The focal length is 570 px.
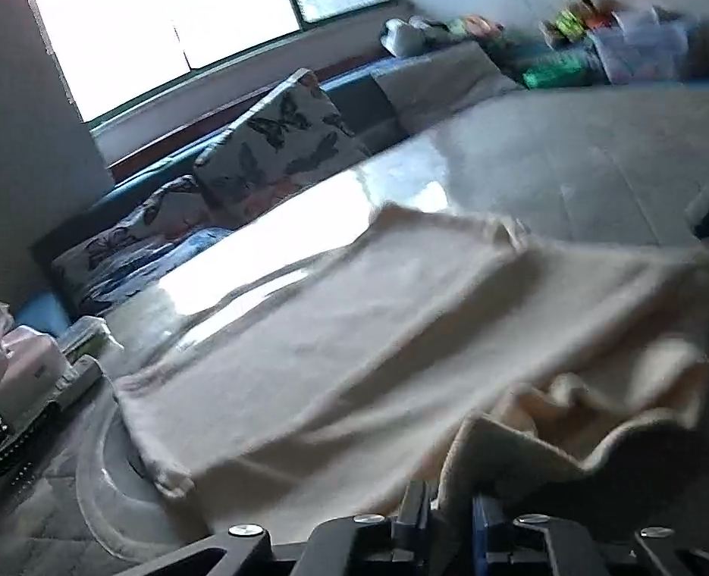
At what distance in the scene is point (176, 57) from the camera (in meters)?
2.788

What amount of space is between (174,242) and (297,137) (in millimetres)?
625

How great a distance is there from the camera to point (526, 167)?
1.666 ft

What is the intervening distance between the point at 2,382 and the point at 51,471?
137 mm

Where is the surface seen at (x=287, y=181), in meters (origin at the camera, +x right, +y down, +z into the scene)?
(-0.261, -0.404, 2.105)

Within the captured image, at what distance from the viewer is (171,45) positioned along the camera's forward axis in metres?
2.765

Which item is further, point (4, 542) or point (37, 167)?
point (37, 167)

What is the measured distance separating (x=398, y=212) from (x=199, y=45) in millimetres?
2854

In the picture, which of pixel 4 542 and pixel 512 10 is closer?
pixel 4 542

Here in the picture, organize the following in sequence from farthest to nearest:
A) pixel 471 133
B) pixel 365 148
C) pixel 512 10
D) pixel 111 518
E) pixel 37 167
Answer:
pixel 512 10 > pixel 365 148 > pixel 37 167 > pixel 471 133 > pixel 111 518

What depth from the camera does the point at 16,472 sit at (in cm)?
37.3

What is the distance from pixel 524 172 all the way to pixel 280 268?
0.781 ft

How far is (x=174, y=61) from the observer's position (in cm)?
278.7

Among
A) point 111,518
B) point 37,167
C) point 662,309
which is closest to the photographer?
point 662,309

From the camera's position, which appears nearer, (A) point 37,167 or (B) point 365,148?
(A) point 37,167

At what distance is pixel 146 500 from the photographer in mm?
279

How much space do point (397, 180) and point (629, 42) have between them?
6.179ft

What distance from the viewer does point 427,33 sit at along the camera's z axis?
2.569 m

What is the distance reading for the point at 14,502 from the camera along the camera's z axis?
33.5 centimetres

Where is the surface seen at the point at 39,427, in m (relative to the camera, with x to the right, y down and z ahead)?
(-0.265, 0.104, 0.402)

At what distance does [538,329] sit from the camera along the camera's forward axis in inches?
9.61

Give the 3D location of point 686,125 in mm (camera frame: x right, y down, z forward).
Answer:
(320, -173, 474)

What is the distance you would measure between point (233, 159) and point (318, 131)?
1.164 feet
